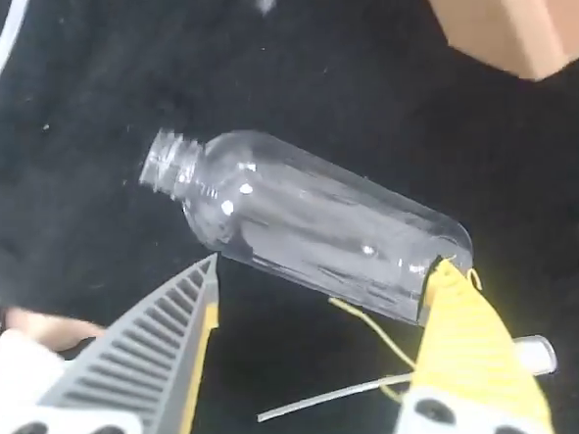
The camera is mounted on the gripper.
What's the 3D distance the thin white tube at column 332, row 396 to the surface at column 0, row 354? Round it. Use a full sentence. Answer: Going straight from the thin white tube at column 332, row 396 to the surface at column 0, row 354 covers 16 cm.
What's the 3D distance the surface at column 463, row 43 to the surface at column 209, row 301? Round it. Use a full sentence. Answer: Going straight from the surface at column 463, row 43 to the surface at column 209, row 301 covers 11 cm.
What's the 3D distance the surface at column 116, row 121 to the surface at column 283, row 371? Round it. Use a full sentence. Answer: Going straight from the surface at column 116, row 121 to the surface at column 283, row 371 covers 14 cm.
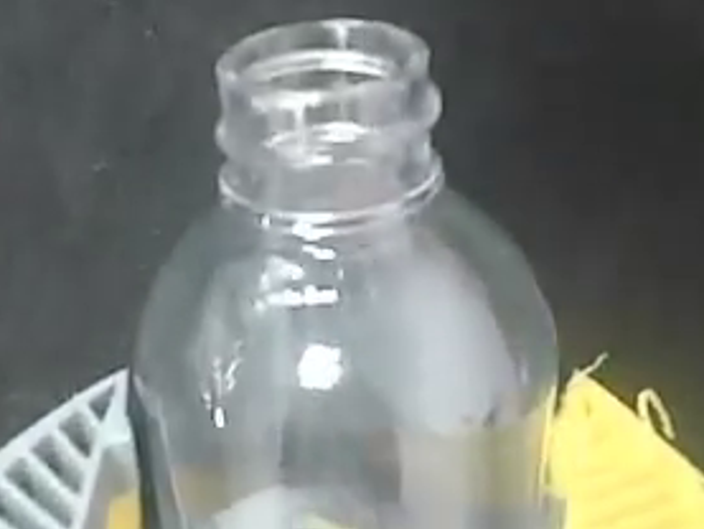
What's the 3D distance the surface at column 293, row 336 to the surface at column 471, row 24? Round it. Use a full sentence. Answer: Going straight from the surface at column 293, row 336 to the surface at column 471, row 24 covers 7 cm.
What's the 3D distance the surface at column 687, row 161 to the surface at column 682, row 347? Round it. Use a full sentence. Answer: Going straight from the surface at column 687, row 161 to the surface at column 682, row 347 covers 3 cm.
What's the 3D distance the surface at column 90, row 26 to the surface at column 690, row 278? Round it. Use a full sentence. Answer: Going straight from the surface at column 90, row 26 to the surface at column 690, row 278 covers 9 cm.
